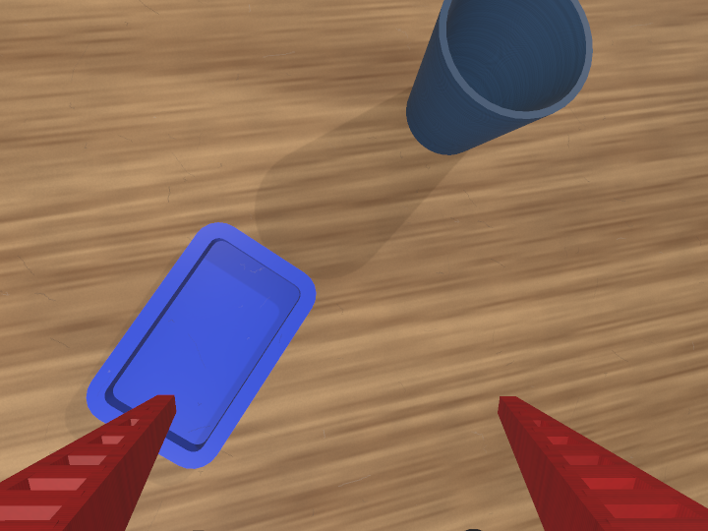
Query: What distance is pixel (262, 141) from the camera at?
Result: 24.0 centimeters
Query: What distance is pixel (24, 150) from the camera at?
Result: 21.9 centimeters
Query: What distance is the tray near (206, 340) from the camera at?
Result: 22.5 centimeters
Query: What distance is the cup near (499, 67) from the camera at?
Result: 23.5 centimeters
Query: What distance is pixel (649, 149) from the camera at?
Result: 28.1 centimeters
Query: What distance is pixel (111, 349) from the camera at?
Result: 22.0 centimeters
